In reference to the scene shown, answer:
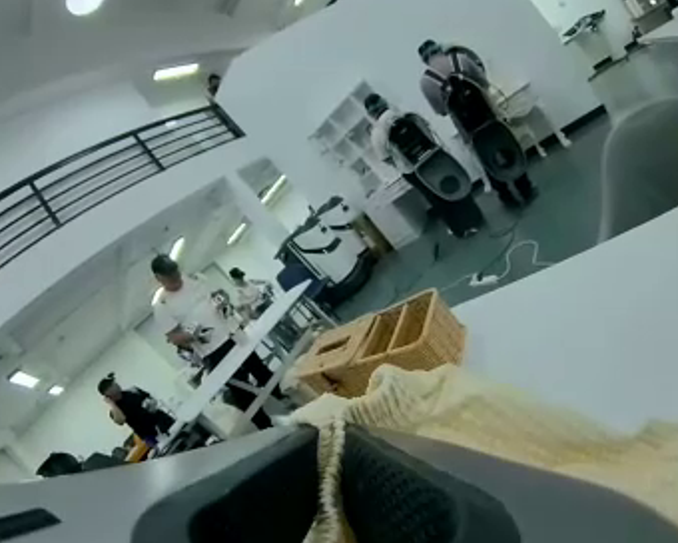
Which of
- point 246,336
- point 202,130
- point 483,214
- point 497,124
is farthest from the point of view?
point 202,130

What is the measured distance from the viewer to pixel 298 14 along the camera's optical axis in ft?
21.07

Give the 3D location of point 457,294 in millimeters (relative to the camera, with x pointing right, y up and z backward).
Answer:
(841, -160, -2048)

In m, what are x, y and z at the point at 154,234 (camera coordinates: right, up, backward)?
(-2.627, 0.539, -3.886)

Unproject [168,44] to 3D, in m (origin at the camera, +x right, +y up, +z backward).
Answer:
(-3.040, 4.094, -4.251)

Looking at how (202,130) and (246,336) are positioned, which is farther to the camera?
(202,130)

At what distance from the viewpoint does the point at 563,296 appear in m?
0.37

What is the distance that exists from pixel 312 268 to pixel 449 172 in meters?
1.94

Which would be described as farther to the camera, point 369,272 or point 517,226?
point 369,272

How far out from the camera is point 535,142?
2674mm

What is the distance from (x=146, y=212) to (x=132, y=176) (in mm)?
775

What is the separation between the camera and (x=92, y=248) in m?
2.65

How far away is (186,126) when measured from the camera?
4.10 m

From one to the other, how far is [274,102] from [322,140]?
3.119 feet

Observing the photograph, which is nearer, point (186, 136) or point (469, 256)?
point (469, 256)

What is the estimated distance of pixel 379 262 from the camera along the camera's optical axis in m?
3.97

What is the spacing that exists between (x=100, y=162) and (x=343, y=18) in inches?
136.90

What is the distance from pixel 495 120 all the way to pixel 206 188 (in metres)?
3.54

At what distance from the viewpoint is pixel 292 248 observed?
3.62 meters

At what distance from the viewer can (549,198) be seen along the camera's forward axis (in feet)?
6.82

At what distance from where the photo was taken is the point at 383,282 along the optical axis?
329.5 cm

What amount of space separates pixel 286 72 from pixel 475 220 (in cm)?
311.3

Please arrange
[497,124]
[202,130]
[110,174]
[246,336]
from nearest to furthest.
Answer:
1. [246,336]
2. [497,124]
3. [110,174]
4. [202,130]
